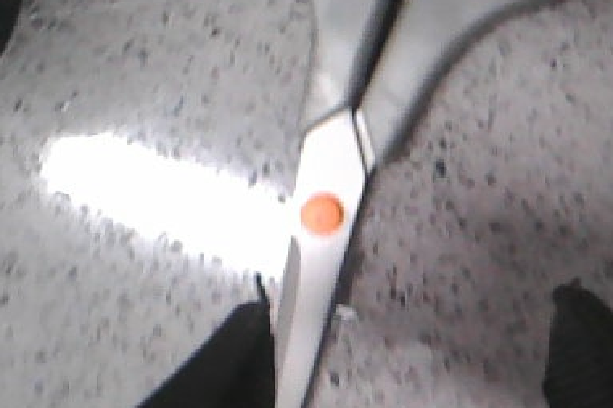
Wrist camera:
fingertip move to the scissors @ (394,29) (L/R, U/D, F/B): 0.004 m left, 0.032 m up, 0.075 m forward
